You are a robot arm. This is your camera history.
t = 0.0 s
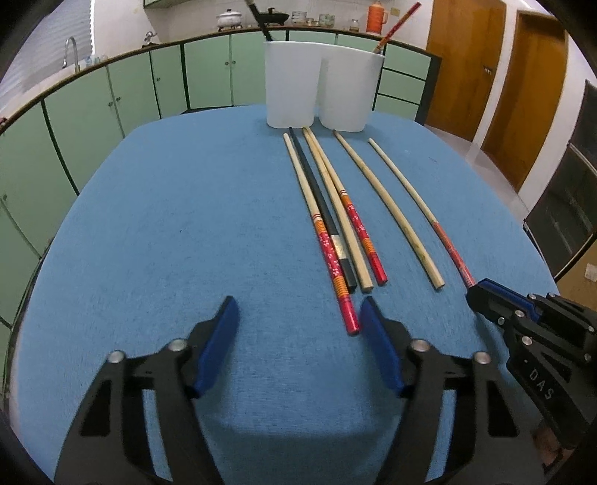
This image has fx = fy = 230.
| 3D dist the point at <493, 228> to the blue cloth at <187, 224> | 29 centimeters |
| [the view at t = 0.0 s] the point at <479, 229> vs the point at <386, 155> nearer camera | The point at <479, 229> |
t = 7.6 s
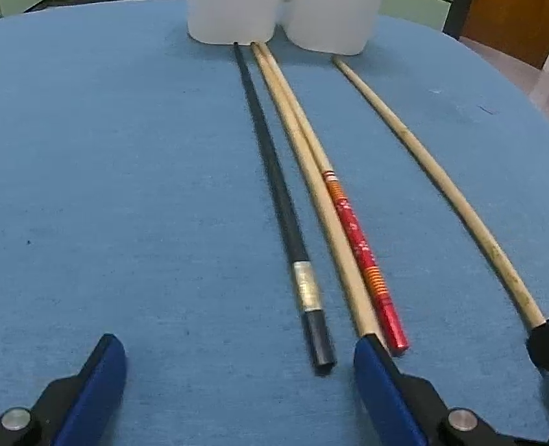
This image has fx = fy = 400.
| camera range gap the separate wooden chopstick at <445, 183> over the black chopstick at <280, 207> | 3 centimeters |
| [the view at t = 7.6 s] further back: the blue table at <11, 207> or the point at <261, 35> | The point at <261, 35> |
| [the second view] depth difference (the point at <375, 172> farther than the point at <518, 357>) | 6 centimeters |
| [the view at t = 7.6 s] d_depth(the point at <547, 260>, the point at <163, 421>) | 7 centimeters |
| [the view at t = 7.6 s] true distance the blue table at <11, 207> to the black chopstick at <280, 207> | 12 centimeters |
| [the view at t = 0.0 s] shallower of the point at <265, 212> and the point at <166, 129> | The point at <265, 212> |
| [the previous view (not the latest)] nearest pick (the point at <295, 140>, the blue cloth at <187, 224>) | The blue cloth at <187, 224> |
